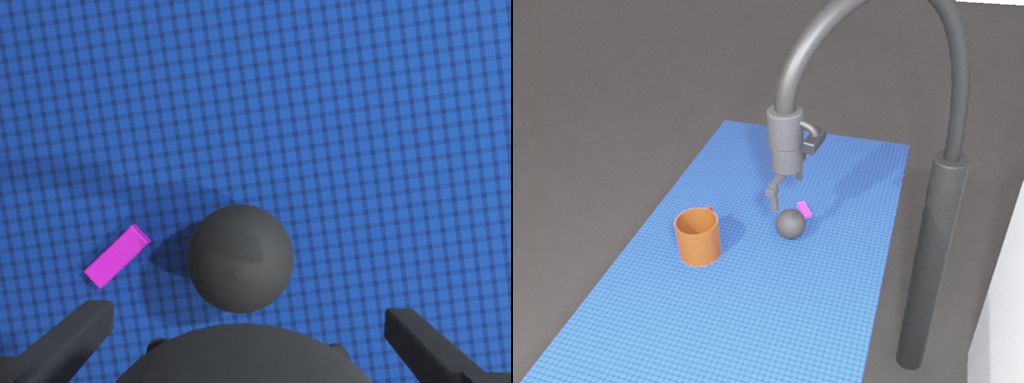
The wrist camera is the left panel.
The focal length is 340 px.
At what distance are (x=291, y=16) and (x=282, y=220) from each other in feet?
0.47

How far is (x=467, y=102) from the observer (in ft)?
0.80

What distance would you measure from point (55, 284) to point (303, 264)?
0.604 feet

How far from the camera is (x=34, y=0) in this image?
0.765 feet

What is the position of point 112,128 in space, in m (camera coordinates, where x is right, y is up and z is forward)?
(-0.104, 0.046, 0.239)

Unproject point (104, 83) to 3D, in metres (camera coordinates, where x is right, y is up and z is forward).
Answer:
(-0.108, 0.077, 0.237)

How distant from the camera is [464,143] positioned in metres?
0.24

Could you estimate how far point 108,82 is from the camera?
237mm

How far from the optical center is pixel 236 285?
179mm

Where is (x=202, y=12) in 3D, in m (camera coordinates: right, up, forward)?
(-0.037, 0.126, 0.236)

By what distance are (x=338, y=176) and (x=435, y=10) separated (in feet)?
0.43

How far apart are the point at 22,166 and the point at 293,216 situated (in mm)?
201

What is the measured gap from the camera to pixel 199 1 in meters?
0.24

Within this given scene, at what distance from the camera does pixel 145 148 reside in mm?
240

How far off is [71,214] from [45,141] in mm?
56

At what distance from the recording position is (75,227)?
0.24 metres

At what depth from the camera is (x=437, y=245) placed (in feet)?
0.81

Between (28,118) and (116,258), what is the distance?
0.12 m
